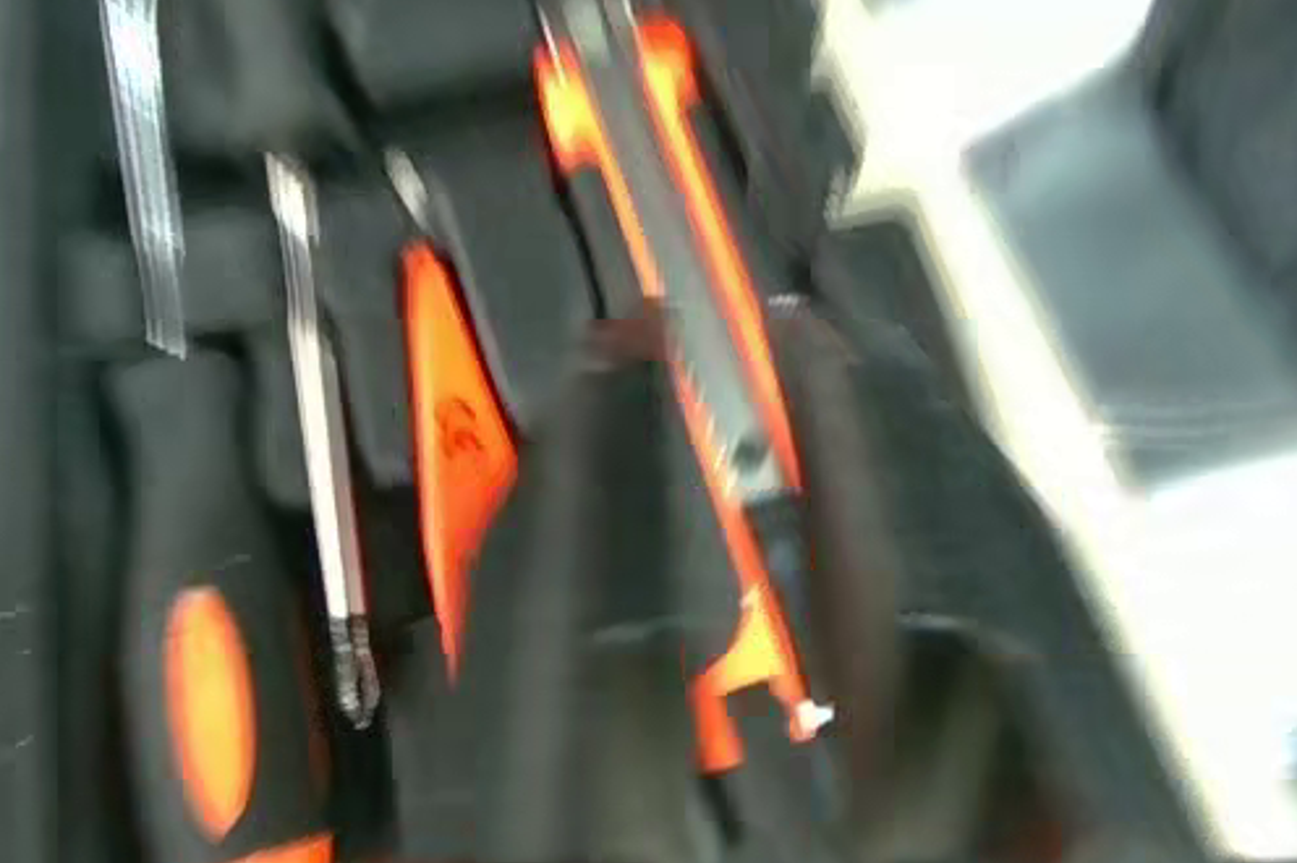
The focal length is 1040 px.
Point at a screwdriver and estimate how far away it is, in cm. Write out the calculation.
Pixel: (220, 715)
Edges: (127, 641), (298, 622)
Size in pixels = sqrt((298 - 127)^2 + (641 - 622)^2) = 172 px
True size: about 2.4 cm
Depth = focal length * true size / size in pixels = 1040 * 2.4 / 172 = 14.5 cm
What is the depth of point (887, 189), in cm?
20.2
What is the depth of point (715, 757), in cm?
14.4
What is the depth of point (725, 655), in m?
0.15
